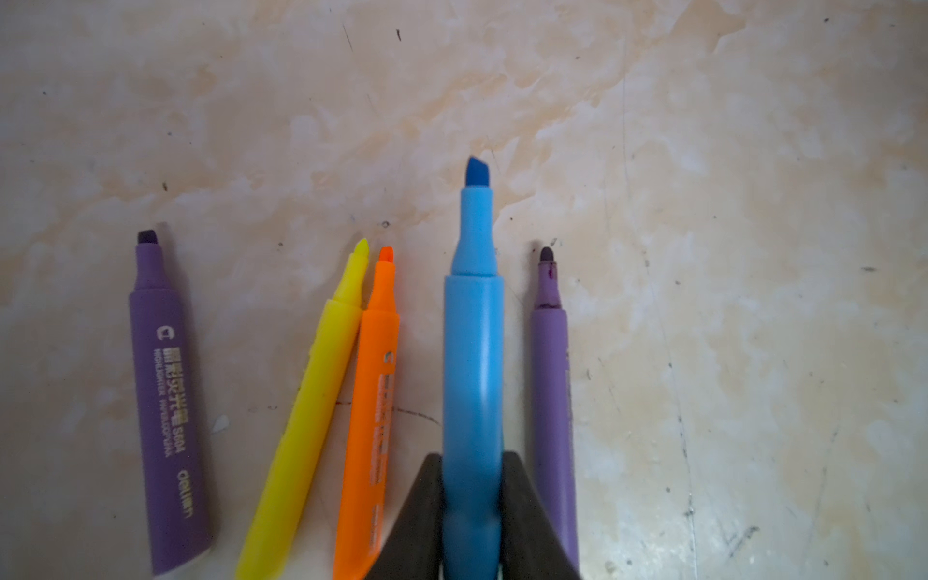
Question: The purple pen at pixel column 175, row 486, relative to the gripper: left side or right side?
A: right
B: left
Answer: B

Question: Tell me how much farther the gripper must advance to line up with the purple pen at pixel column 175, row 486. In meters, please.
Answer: 0.010m.

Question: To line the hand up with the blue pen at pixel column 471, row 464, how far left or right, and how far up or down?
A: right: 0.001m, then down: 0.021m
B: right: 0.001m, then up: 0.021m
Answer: B

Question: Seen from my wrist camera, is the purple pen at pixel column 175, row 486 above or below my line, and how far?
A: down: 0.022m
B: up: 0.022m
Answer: A

